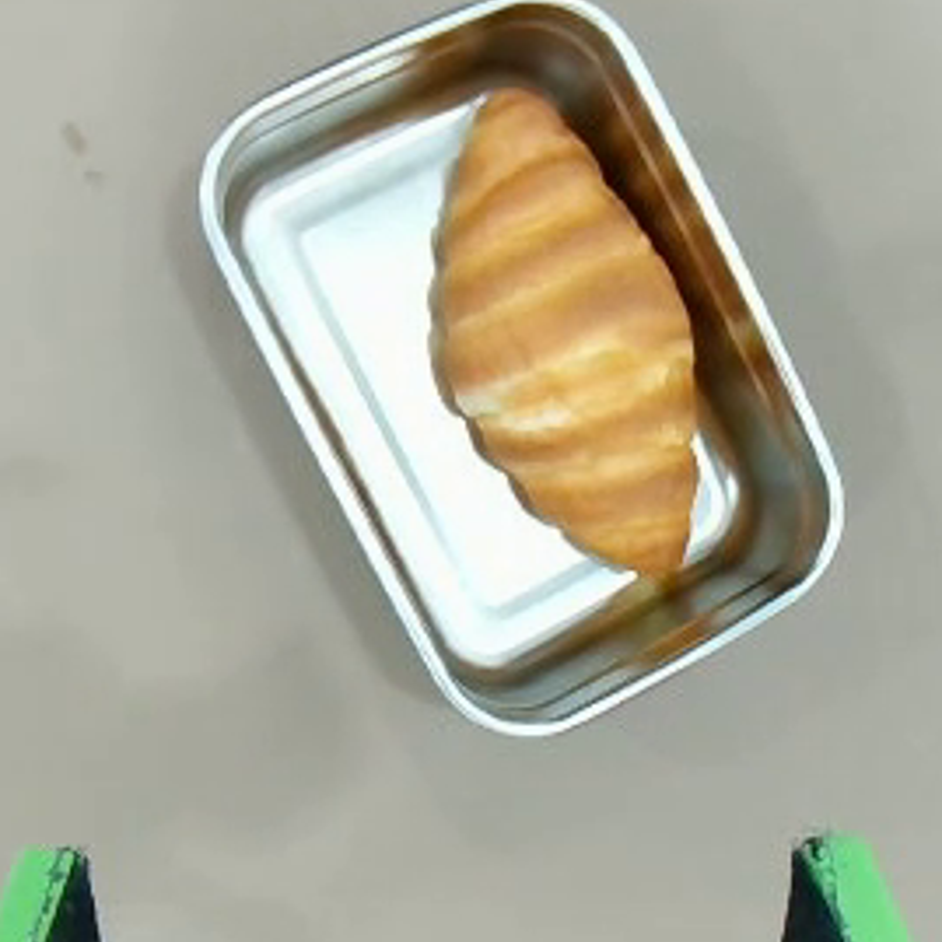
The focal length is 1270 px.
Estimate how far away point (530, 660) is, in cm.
37.8
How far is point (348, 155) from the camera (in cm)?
36.5
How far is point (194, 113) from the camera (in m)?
0.36
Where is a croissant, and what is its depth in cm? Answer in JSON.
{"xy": [562, 323], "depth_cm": 33.9}
